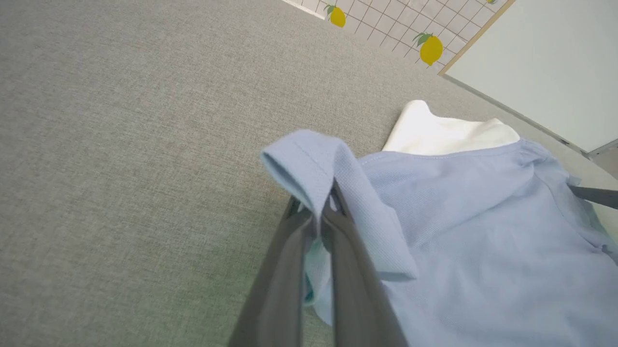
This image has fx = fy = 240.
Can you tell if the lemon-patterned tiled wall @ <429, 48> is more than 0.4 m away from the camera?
yes

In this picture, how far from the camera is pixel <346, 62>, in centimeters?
Roughly 26.9 cm from the viewpoint.

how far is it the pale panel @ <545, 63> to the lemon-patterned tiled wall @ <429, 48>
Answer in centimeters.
It comes to 51.3 cm.

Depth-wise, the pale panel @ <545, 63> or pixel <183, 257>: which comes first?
That would be pixel <183, 257>.

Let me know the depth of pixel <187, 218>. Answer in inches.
I'd estimate 5.4 in.

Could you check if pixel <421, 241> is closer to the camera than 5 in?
no

